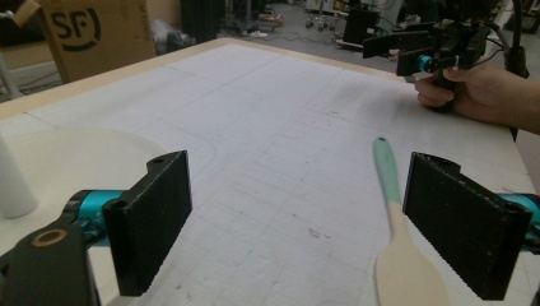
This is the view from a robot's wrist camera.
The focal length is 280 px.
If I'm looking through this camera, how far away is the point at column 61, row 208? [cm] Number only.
18.8
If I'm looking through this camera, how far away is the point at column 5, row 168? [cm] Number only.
16.5
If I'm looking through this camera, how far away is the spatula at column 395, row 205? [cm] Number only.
22.3
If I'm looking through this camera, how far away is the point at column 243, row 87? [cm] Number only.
40.6
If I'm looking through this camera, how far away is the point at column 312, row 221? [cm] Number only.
20.9
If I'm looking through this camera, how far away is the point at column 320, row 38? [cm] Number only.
367.5
